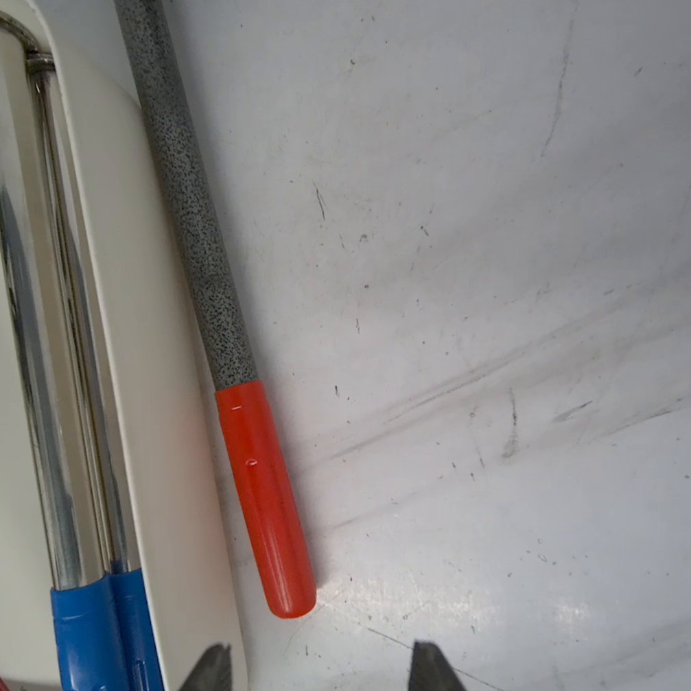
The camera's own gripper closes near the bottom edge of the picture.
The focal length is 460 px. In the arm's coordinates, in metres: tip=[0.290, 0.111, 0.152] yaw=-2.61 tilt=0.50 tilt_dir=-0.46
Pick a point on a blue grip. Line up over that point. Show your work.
Blue grip: pixel (90, 643)
Spot straight below the gripper: (406, 502)
Error right in the picture ≈ -0.132 m
Error up in the picture ≈ -0.055 m
Picture right, in the arm's axes = (cos(yaw), sin(yaw)) = (cos(-2.61), sin(-2.61)) = (-0.862, -0.507)
Picture up, in the arm's axes = (-sin(yaw), cos(yaw)) = (0.507, -0.862)
Move = error right × picture right + error up × picture up = -0.132 × (-0.862, -0.507) + (-0.055) × (0.507, -0.862) = (0.086, 0.114) m
Goal = tip + move = (0.290, 0.111) + (0.086, 0.114) = (0.376, 0.225) m
Distance to move = √(0.086² + 0.114²) = 0.143 m
Lined up before moving (within 0.02 m)? 0.143 ≥ 0.02, so no
